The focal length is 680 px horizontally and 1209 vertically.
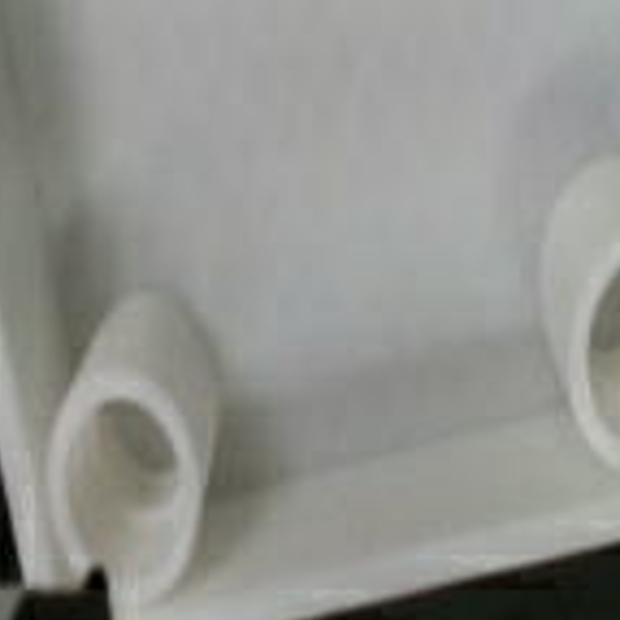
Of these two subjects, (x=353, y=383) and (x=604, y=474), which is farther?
(x=353, y=383)

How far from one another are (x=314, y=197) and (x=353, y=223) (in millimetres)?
10

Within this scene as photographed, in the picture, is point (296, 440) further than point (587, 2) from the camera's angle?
Yes

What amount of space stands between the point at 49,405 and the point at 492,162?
0.11 meters

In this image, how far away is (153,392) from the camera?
0.15 m

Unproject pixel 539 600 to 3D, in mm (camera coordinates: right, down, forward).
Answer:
(64, 46, 190)

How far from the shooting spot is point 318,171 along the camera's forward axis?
0.16 meters

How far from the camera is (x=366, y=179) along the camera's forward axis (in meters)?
0.16

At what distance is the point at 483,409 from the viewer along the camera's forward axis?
6.81 inches

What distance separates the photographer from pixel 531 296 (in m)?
0.17

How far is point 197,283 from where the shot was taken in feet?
0.56

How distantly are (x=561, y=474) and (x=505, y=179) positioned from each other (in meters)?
0.04

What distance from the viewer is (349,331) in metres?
0.17

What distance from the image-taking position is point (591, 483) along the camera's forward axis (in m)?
0.15

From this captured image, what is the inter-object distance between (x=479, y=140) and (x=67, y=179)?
98 mm

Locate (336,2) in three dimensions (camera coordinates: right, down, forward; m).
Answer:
(0.006, -0.040, 0.155)

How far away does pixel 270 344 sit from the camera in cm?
17.3

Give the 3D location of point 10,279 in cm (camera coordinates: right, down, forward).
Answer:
(-6.4, -0.4, 15.2)

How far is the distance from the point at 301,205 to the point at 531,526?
0.07m

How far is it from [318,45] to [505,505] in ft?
0.24
